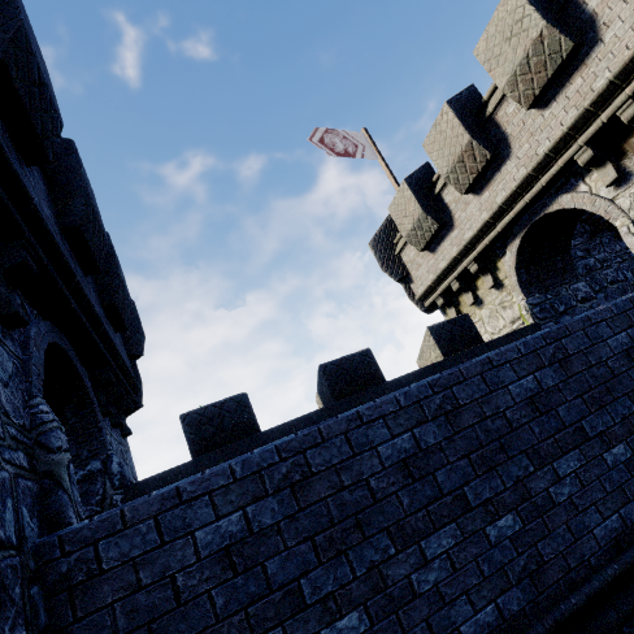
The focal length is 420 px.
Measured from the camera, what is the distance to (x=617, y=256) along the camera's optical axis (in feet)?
46.9

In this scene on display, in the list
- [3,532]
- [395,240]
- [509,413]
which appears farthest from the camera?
[395,240]

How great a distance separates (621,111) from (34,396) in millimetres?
9681

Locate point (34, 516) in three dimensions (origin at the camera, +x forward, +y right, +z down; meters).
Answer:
(3.56, -2.35, 1.67)

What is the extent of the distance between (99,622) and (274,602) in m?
1.35

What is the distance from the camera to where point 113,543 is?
3.49 m

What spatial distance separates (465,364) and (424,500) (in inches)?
66.5

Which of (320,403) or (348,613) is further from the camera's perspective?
(320,403)

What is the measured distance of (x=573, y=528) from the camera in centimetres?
433

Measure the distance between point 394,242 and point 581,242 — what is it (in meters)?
6.57

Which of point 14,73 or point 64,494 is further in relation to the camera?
point 14,73

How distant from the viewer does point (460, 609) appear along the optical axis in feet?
12.4

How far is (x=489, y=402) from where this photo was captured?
15.7ft

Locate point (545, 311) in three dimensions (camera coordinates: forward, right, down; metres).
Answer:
(10.34, 5.82, -0.15)

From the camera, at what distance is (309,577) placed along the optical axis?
3.66 meters

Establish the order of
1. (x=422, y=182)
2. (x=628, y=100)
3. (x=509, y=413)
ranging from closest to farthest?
(x=509, y=413) < (x=628, y=100) < (x=422, y=182)

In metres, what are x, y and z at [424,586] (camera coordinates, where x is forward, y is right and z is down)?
(3.80, 1.01, 2.51)

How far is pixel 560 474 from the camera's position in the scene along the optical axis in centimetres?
457

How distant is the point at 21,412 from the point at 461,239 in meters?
10.4

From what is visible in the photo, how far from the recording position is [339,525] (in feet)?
12.8

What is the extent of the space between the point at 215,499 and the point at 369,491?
147 centimetres

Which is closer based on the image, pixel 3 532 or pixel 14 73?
pixel 3 532

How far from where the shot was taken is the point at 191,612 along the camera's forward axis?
3387 millimetres
